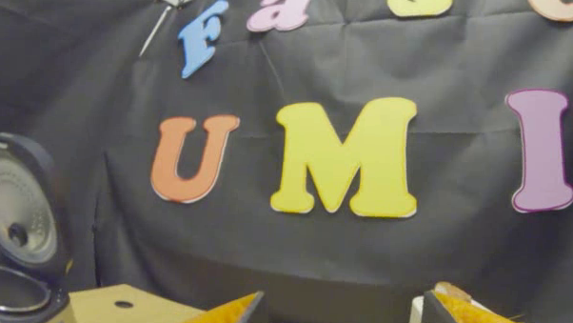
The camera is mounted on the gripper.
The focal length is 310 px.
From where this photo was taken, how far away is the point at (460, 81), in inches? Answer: 24.8
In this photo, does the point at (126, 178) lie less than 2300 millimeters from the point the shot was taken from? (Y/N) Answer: Y
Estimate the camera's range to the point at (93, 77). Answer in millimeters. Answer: 1052
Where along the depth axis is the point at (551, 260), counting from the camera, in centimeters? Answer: 44.3
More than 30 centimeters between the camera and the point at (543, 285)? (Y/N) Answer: Y
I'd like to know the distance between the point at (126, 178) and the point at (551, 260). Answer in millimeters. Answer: 1291
